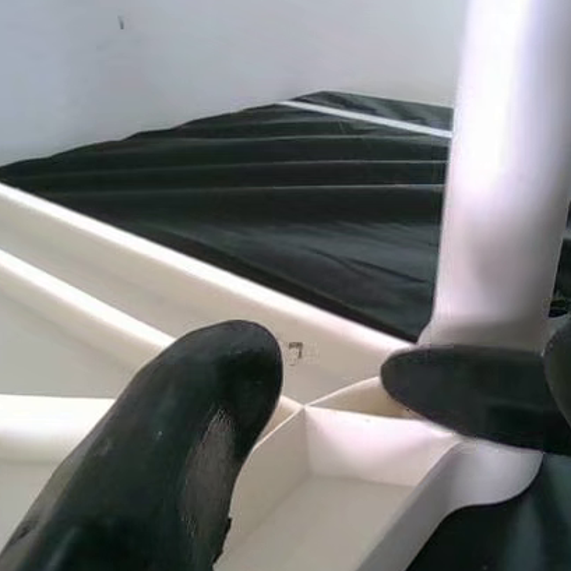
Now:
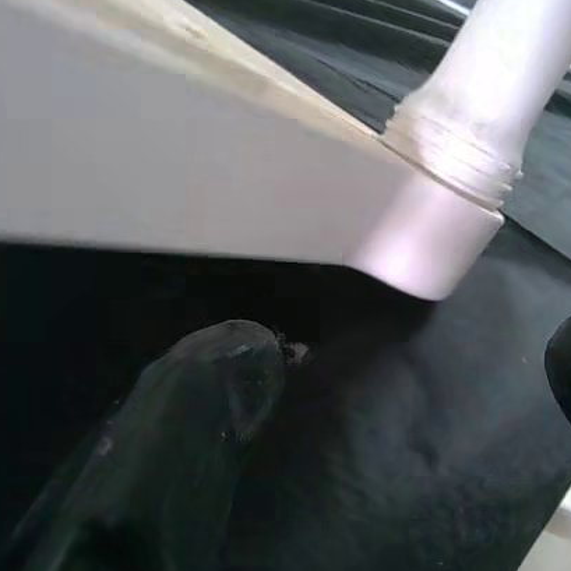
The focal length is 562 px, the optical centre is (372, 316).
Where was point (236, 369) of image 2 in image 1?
on the gripper
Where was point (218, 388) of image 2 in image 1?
on the gripper
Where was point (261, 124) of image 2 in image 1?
hidden
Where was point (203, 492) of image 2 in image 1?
on the gripper
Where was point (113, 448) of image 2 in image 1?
on the gripper
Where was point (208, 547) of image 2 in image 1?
on the gripper
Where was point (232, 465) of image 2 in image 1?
on the gripper
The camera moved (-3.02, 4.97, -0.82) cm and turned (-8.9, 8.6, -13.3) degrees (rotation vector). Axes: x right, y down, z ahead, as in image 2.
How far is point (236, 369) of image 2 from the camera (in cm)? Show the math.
Match in image 1: it moves with the camera, so can't triangulate
Depth ~ 8.2 cm
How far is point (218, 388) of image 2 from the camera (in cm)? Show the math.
Match in image 1: it moves with the camera, so can't triangulate
Depth ~ 7.6 cm
